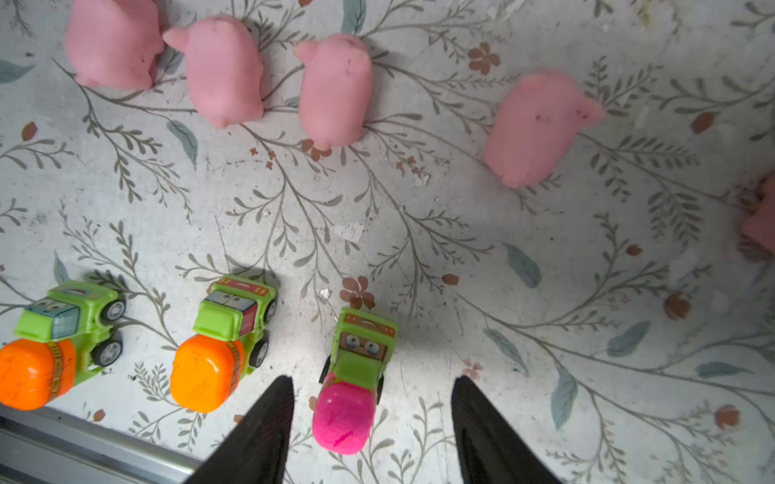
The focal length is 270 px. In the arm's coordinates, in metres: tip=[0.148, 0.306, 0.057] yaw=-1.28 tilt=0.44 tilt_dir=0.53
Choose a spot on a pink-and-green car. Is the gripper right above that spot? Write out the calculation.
Pink-and-green car: at (360, 352)
Spot straight below the gripper: (376, 360)
Gap right in the picture ≈ -0.006 m
Gap up in the picture ≈ 0.003 m
Picture right, in the arm's axes = (cos(yaw), sin(yaw)) = (cos(-1.28), sin(-1.28)) = (0.287, -0.958)
Picture up, in the arm's axes = (-sin(yaw), cos(yaw)) = (0.958, 0.287)
Move = gap right * picture right + gap up * picture up = -0.006 * (0.287, -0.958) + 0.003 * (0.958, 0.287) = (0.001, 0.007) m
New position = tip + move = (0.148, 0.306) + (0.001, 0.007) = (0.149, 0.313) m
Distance to move = sqrt(0.001^2 + 0.007^2) = 0.007 m
Lined up (within 0.02 m)? 0.007 < 0.02, so yes
